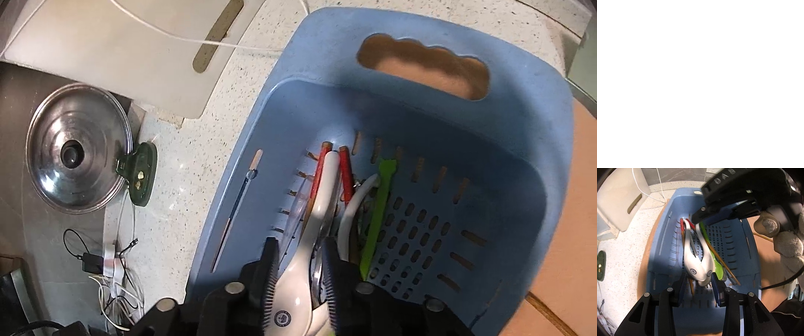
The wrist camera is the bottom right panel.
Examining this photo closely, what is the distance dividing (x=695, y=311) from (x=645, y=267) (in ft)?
0.51

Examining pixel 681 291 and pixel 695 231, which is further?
pixel 695 231

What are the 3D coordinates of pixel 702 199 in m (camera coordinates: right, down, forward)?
(0.010, -0.141, 0.170)

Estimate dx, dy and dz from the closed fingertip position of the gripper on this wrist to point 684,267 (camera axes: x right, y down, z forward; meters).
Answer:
(-0.032, -0.004, 0.044)

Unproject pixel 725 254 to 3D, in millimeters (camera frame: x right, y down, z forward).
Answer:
(67, 1, 194)

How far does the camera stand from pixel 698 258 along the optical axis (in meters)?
0.18

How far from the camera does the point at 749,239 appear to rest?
0.14m

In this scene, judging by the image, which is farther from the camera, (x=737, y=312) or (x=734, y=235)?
(x=734, y=235)

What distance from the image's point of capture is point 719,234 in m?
0.21

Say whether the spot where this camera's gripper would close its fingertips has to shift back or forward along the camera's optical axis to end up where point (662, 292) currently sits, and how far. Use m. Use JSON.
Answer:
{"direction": "back", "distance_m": 0.062}

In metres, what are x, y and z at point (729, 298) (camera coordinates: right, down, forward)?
(0.028, 0.042, 0.062)

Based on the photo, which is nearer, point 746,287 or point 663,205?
point 746,287

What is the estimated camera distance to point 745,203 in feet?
0.30

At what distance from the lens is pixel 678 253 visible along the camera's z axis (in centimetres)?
18.2

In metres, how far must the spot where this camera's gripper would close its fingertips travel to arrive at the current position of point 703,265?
0.04

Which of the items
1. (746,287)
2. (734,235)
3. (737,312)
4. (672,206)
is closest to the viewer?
(737,312)

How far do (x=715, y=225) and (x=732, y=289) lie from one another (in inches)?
7.70

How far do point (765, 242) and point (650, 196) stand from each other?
1.833 feet

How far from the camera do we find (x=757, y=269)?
111 millimetres

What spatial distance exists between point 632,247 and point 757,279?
32.2cm

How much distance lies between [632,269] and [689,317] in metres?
0.19

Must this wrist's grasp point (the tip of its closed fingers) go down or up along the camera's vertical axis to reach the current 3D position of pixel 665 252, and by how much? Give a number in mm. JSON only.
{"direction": "up", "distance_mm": 36}

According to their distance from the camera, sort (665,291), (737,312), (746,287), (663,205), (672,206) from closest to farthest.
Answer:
(737,312), (665,291), (746,287), (672,206), (663,205)

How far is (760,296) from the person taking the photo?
93 millimetres

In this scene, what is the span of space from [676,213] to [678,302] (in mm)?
198

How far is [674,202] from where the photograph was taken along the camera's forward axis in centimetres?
15.7

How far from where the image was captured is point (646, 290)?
0.279 ft
